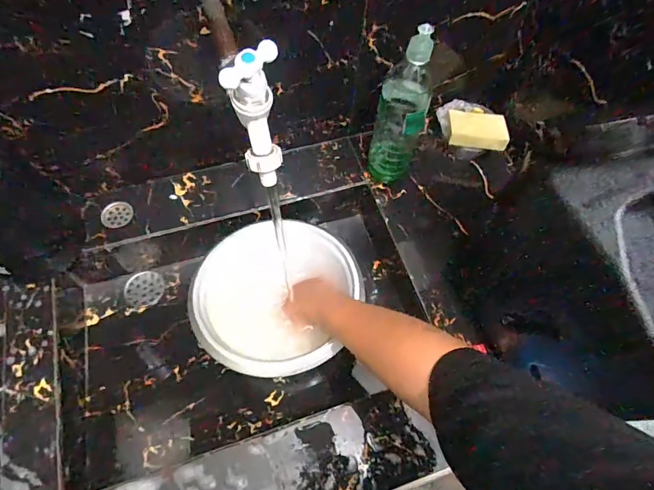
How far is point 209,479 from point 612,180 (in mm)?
557

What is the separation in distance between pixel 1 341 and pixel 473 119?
0.838m

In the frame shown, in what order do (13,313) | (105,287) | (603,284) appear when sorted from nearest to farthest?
(603,284), (13,313), (105,287)

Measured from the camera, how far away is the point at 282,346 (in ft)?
1.906

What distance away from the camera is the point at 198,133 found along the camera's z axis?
69.2 centimetres

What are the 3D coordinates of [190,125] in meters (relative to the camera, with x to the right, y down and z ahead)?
(-0.235, -0.205, 0.684)

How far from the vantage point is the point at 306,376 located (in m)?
0.632

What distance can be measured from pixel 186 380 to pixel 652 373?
1.976 ft

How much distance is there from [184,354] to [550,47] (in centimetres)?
77.6

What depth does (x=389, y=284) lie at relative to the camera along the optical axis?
74.8 cm

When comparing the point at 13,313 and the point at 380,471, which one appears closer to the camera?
the point at 380,471

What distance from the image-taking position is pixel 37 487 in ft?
1.623

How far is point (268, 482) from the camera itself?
19.95 inches

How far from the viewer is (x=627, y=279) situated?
342mm

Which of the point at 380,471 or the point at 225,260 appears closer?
the point at 380,471

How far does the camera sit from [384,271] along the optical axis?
75.7 cm

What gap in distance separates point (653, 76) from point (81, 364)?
90.8 centimetres

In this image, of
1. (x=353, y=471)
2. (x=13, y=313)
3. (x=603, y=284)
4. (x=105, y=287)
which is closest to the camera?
(x=603, y=284)

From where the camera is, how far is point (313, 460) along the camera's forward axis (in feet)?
1.709

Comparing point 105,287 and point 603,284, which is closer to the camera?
point 603,284

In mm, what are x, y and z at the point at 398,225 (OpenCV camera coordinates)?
(127, -35, 701)

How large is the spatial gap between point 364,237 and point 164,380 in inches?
17.44

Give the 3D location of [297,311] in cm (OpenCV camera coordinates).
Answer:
(-4.1, 9.4, 55.9)
